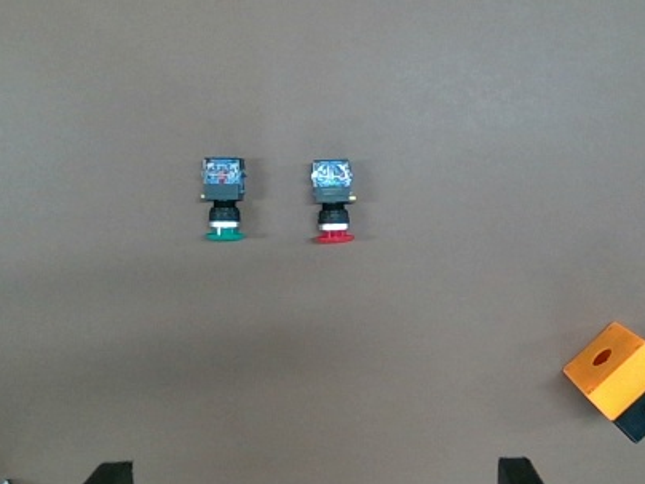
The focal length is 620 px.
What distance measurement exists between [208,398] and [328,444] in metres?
0.132

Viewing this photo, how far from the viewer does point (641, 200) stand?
57.9 centimetres

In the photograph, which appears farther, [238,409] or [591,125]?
[238,409]

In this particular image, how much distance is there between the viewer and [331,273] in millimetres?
613

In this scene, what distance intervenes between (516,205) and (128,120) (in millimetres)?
385

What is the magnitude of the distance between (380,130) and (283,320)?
0.692 feet

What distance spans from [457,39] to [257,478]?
0.485 metres

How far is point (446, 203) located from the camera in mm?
595

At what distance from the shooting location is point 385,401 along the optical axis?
627 millimetres

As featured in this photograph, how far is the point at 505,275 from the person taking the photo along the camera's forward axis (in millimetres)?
600

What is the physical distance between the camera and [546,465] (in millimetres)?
622

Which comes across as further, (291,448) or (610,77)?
(291,448)

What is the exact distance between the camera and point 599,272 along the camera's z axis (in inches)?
23.29

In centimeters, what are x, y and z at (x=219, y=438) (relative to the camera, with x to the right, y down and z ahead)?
(-10.6, 20.4, 64.6)

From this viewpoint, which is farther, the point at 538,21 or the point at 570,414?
the point at 570,414

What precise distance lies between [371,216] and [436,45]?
0.566 ft

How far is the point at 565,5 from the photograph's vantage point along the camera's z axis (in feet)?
1.839

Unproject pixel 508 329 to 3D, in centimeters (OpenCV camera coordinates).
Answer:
(18.6, 8.8, 60.6)

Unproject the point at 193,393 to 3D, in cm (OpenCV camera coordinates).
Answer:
(-13.1, 15.6, 64.1)

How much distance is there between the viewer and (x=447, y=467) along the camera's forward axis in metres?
0.631

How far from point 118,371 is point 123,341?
3.3 centimetres
